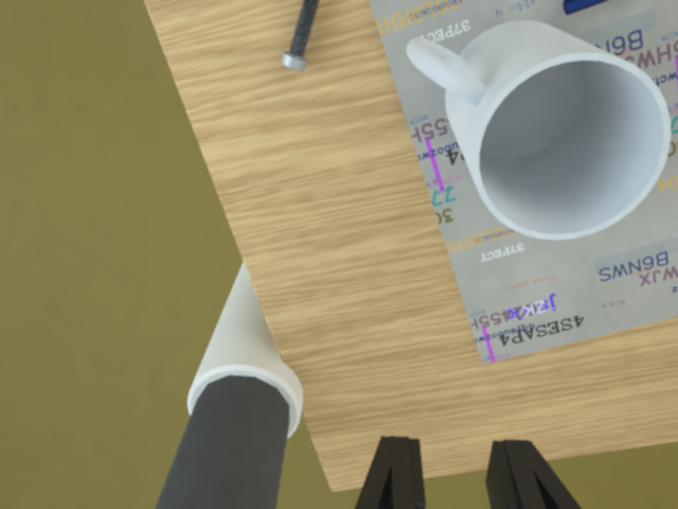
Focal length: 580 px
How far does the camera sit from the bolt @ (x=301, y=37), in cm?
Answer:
33.7 centimeters
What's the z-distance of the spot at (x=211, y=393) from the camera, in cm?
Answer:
43.3 centimeters
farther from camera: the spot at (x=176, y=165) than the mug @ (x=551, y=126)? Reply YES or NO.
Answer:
YES
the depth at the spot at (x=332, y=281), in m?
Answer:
0.425 meters
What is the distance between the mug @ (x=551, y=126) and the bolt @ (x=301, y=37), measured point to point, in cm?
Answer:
16.1 centimeters
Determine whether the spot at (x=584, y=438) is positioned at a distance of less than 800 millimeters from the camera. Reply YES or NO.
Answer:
YES
